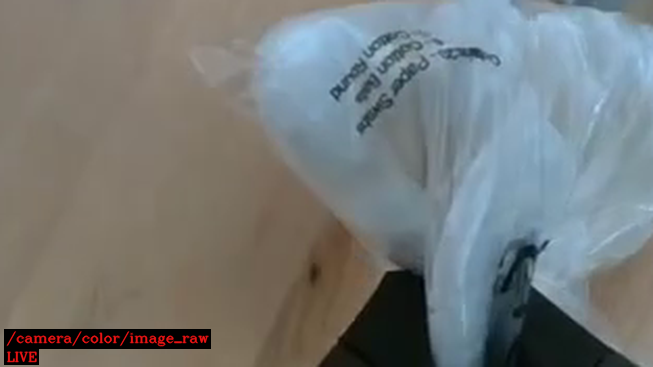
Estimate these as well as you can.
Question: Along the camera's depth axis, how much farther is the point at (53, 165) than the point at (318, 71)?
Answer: 0.031 meters

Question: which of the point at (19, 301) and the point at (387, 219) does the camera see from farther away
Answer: The point at (19, 301)

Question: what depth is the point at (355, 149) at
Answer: 0.097 meters

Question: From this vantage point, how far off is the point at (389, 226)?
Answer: 0.097 meters

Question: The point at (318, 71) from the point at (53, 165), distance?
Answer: 0.059 meters

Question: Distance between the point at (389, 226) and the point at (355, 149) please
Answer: 0.012 meters

